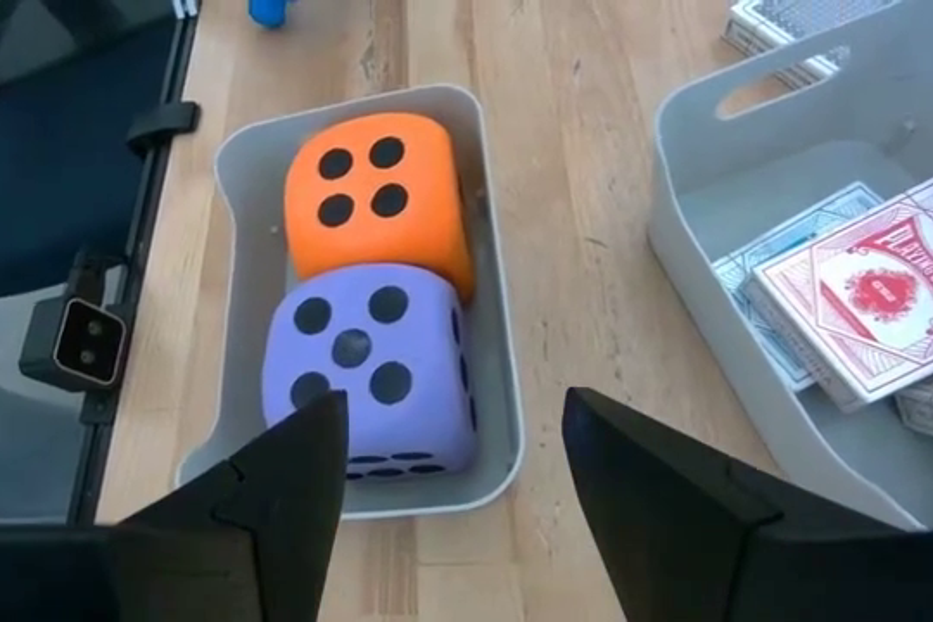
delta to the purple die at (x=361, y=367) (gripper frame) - Left 25 mm, down 38 mm, forward 97 mm.
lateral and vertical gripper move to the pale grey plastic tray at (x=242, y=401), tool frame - Left 87 mm, down 79 mm.
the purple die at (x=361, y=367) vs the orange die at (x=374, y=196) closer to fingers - The purple die.
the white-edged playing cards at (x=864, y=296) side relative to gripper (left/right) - Right.
